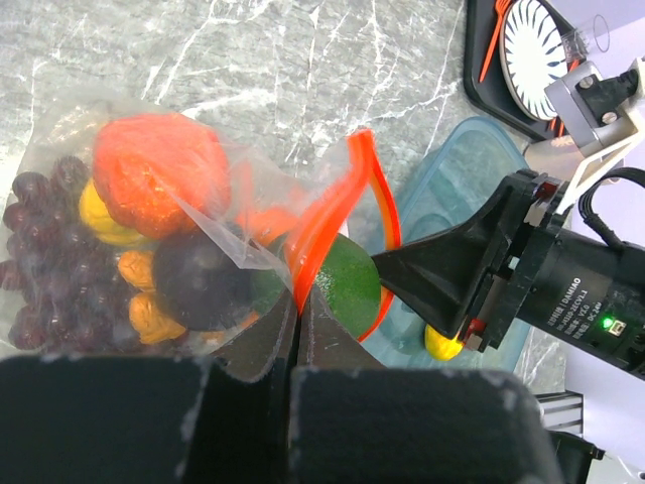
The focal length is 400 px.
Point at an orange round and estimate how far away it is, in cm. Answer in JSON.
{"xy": [155, 160], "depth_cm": 21.6}
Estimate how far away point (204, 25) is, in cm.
35.5
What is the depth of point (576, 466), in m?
0.44
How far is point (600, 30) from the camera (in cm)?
73.0
